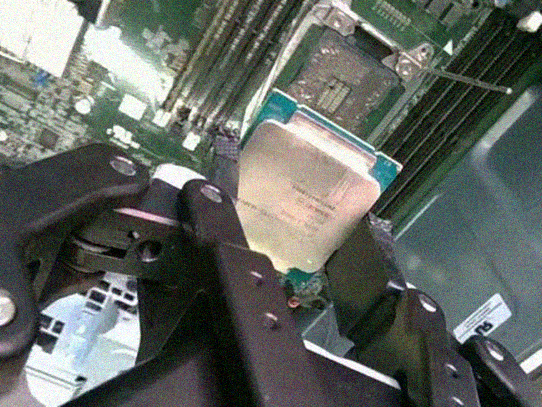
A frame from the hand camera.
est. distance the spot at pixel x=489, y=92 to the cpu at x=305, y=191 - 192 millimetres
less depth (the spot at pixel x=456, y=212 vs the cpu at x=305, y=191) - The cpu at x=305, y=191
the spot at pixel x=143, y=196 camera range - 107 millimetres
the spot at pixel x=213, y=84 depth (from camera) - 281 millimetres
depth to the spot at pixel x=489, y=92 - 288 millimetres
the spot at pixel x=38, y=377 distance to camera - 292 millimetres
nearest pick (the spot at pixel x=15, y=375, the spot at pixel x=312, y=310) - The spot at pixel x=15, y=375
